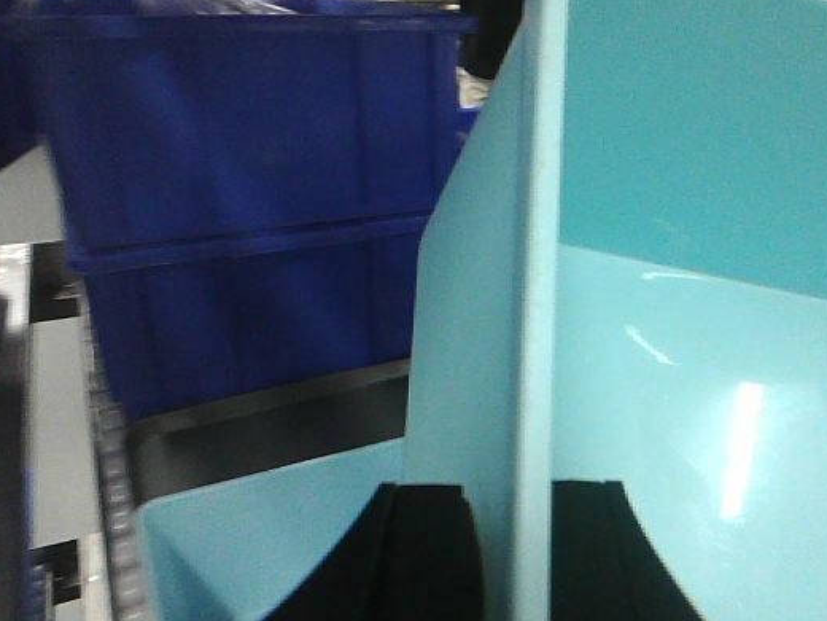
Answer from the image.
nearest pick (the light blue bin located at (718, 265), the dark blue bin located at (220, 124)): the light blue bin
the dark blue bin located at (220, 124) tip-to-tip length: 319 mm
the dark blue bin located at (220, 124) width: 167 mm
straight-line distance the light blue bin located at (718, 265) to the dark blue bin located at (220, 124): 474 mm
